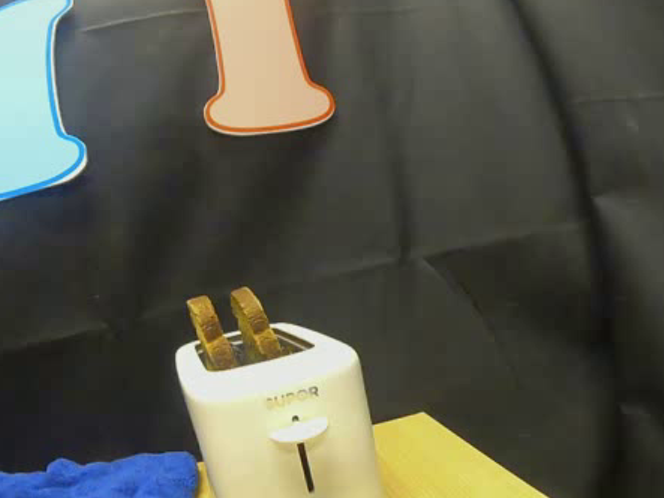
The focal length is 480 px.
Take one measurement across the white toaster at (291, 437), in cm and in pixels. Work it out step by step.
Actual size ≈ 11.6 cm
Endpoints: (203, 458), (370, 419)
Size in pixels = √((370 − 203)² + (458 − 419)²) = 171 px
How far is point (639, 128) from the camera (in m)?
0.342
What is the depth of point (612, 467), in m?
0.433
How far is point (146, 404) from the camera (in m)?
0.512
